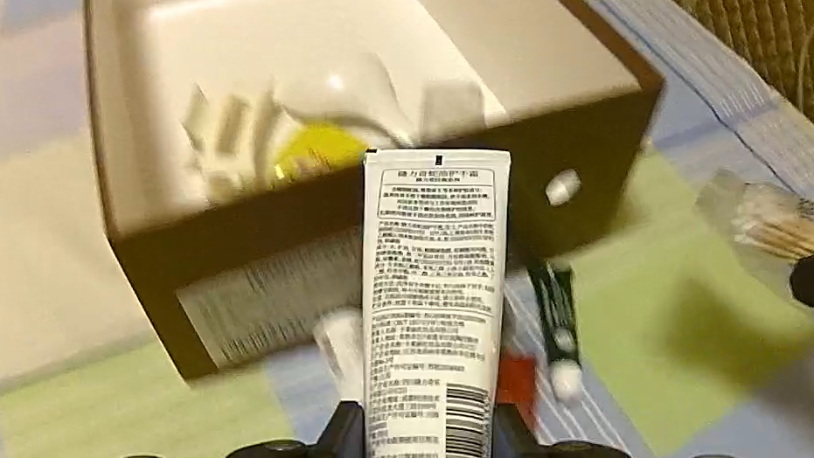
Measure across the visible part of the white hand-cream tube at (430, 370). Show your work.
Actual span ≈ 2.8 cm
Opposite edges: (365, 370), (497, 372)
Span in the image = √((497 − 365)² + (372 − 370)²) = 132 px
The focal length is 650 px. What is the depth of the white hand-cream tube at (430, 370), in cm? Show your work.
Distance from the camera = focal length × actual span / span in the image = 650 × 2.8 / 132 = 13.8 cm
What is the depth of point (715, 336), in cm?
34.8
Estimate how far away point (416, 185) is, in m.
0.139
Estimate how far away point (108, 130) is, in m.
0.268
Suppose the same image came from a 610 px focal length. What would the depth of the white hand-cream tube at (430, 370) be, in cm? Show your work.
Distance from the camera = focal length × actual span / span in the image = 610 × 2.8 / 132 = 12.9 cm
